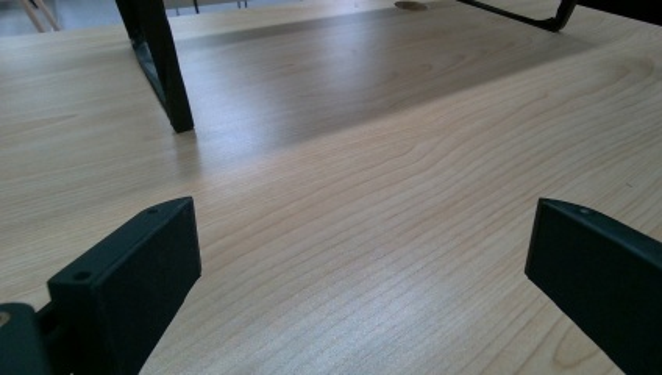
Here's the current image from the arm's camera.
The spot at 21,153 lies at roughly 0.260 meters from the camera.
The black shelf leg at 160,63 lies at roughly 0.257 meters from the camera.
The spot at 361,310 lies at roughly 0.178 meters from the camera.
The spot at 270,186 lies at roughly 0.245 meters from the camera.
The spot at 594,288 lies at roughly 0.072 meters from the camera.
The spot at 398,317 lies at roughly 0.176 meters from the camera.
